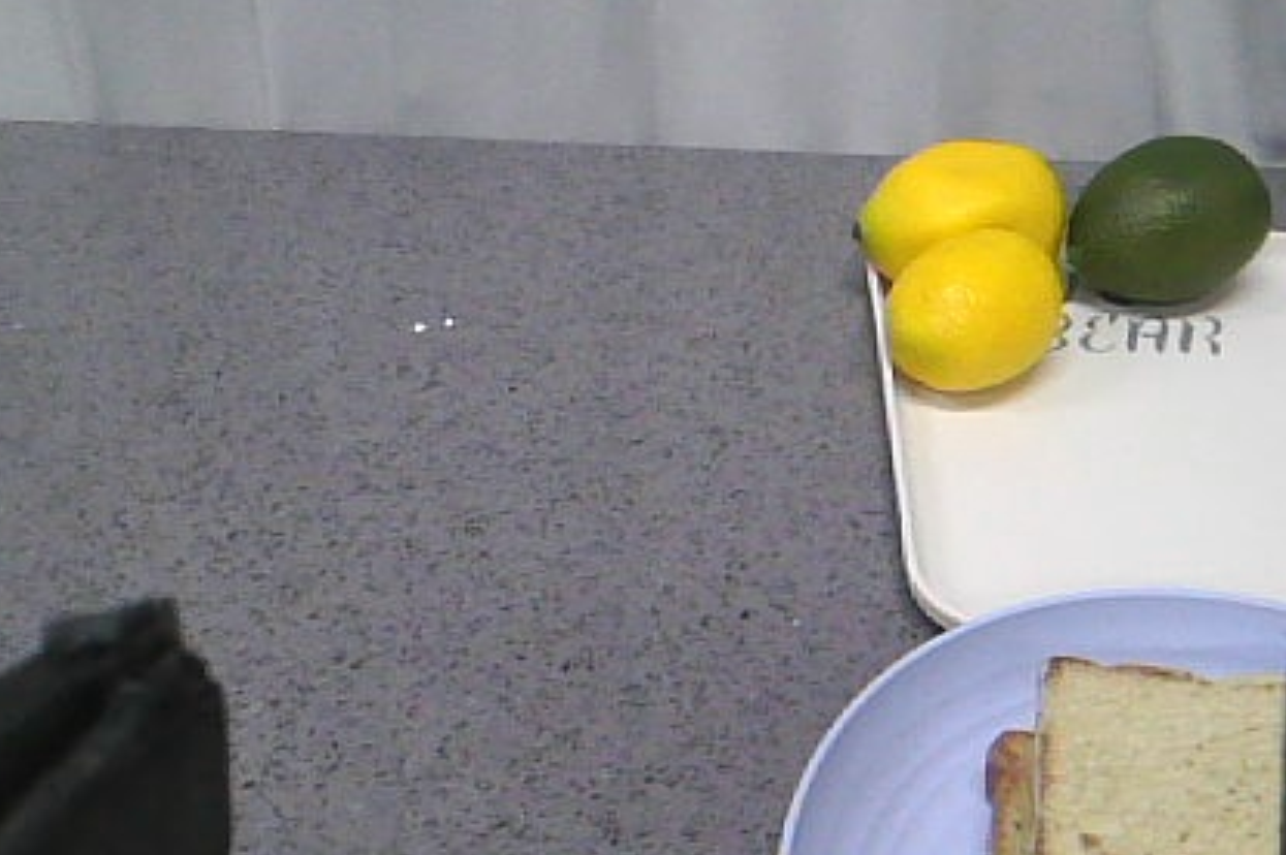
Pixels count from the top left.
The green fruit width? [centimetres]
7.7 cm
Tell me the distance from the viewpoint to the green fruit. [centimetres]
59.7 cm
